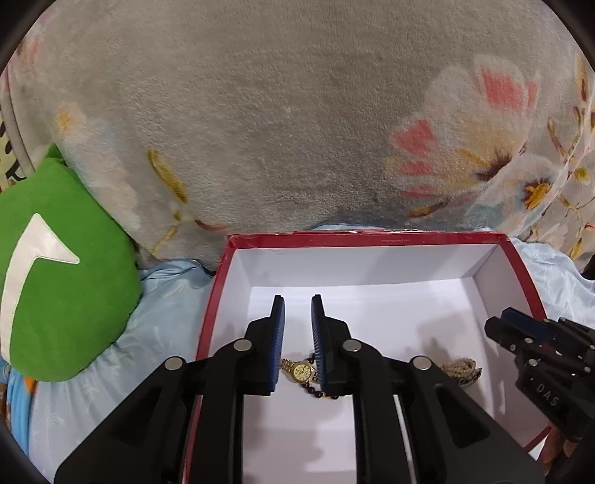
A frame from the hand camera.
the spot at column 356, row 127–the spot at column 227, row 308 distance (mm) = 196
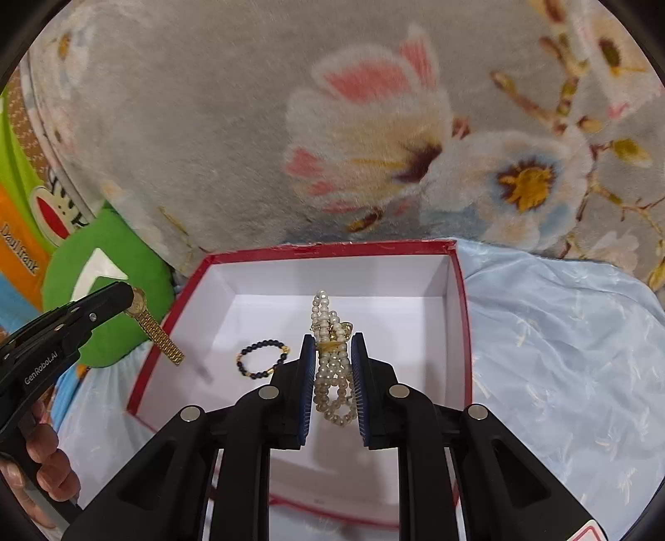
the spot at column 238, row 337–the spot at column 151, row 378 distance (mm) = 141
